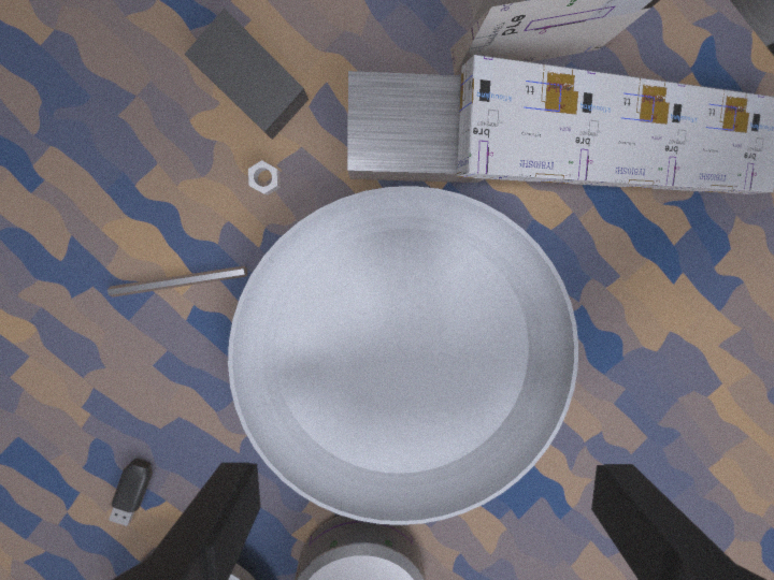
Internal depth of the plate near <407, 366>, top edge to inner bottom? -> 1.8cm
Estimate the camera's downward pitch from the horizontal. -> 81°
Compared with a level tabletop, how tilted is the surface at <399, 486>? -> 35°
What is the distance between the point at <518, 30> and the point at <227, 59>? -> 14.7cm
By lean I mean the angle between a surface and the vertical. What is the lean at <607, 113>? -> 79°
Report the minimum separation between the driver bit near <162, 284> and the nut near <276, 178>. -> 4.4cm
